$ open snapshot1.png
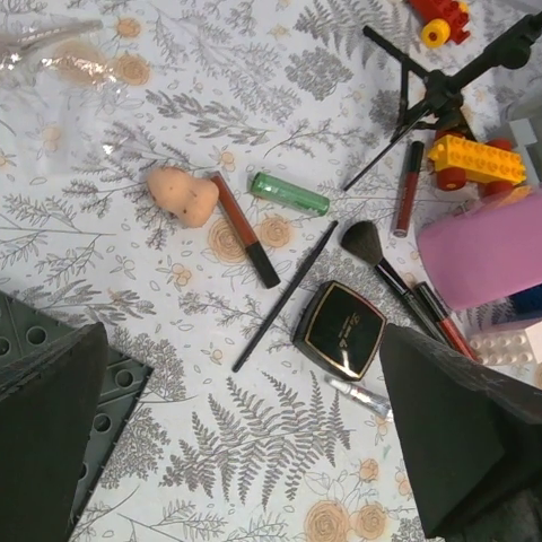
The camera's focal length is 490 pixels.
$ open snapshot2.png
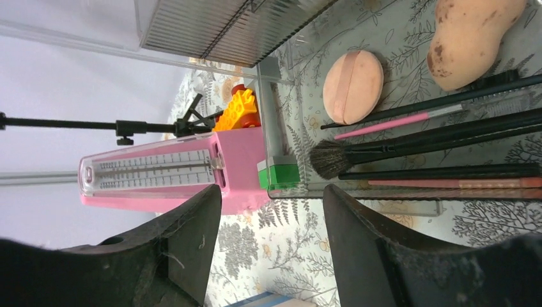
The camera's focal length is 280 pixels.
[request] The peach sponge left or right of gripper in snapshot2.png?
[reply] right
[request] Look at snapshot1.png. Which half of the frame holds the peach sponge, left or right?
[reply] left
